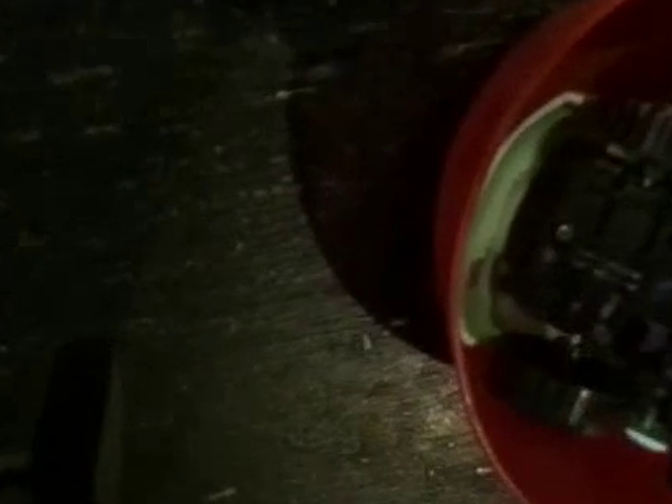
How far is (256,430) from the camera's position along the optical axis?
25.3 cm

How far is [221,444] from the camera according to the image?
0.25 metres

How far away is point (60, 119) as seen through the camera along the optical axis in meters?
0.22

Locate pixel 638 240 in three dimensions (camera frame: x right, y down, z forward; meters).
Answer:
(0.051, -0.002, 0.208)

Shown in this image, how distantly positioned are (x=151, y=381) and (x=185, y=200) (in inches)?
1.56

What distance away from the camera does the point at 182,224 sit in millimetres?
235

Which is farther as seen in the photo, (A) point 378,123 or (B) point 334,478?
(B) point 334,478

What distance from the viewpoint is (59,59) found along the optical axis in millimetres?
221

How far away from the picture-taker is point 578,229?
0.21 m

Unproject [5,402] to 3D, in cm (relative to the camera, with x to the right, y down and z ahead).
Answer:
(-6.8, 3.1, 23.8)

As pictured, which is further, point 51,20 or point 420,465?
point 420,465

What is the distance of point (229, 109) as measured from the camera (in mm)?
231

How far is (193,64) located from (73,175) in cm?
3.2

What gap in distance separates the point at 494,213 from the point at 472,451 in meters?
0.07

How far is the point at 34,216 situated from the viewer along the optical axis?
229mm

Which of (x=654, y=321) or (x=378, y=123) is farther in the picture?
(x=378, y=123)

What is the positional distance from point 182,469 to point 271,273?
0.05 metres
